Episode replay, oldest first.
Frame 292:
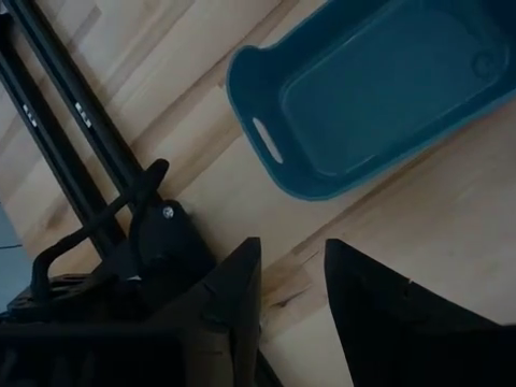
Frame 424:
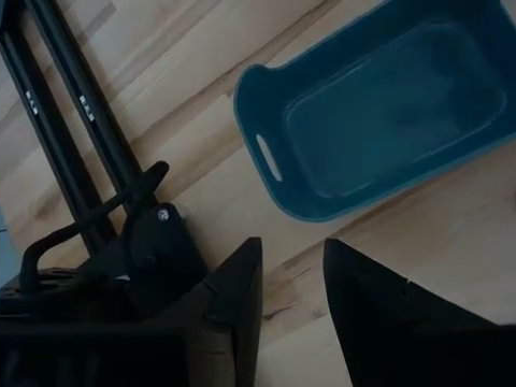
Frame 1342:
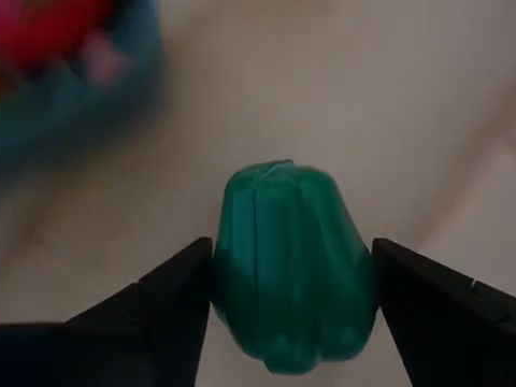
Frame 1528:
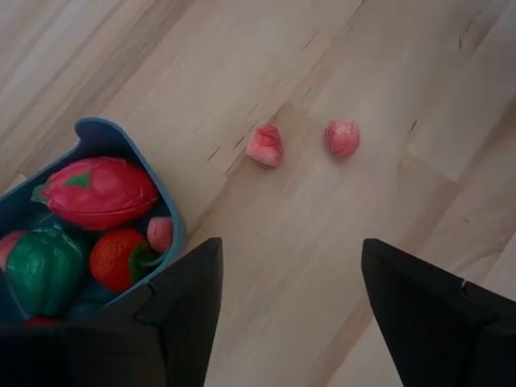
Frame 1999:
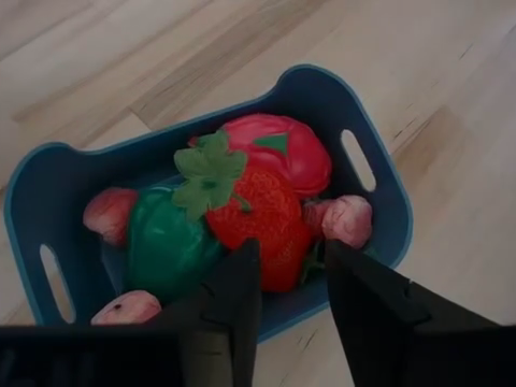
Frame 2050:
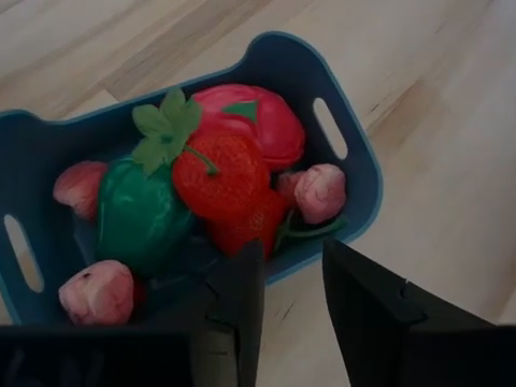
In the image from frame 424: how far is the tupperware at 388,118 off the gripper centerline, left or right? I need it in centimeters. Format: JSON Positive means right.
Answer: {"right_cm": 7.3}
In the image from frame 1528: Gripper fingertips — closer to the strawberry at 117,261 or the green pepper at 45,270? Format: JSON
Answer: {"result": "strawberry"}
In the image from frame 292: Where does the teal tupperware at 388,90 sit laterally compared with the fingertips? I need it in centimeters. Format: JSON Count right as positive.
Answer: {"right_cm": 7.1}
